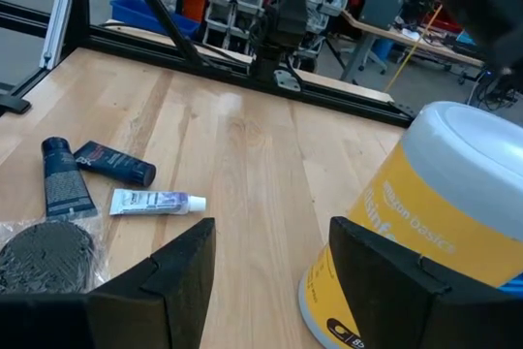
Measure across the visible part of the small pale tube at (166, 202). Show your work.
True size ≈ 10.1 cm
Opposite edges: (111, 202), (205, 202)
Apparent size = 205 − 111 = 94 px
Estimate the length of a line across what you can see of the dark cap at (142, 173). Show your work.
True size ≈ 2.6 cm
Opposite edges: (132, 170), (154, 177)
Apparent size = √((154 − 132)² + (177 − 170)²) = 23 px
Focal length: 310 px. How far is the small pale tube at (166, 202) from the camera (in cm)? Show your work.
Distance from the camera = focal length × true size / apparent size = 310 × 10.1 / 94 = 33.3 cm
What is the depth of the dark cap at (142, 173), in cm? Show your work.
Distance from the camera = focal length × true size / apparent size = 310 × 2.6 / 23 = 35.0 cm
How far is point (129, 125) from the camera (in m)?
0.451
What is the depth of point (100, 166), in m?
0.359
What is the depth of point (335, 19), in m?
2.405
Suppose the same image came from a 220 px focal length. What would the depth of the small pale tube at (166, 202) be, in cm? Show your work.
Distance from the camera = focal length × true size / apparent size = 220 × 10.1 / 94 = 23.6 cm
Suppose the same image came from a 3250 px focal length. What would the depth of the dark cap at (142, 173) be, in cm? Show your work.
Distance from the camera = focal length × true size / apparent size = 3250 × 2.6 / 23 = 367.4 cm
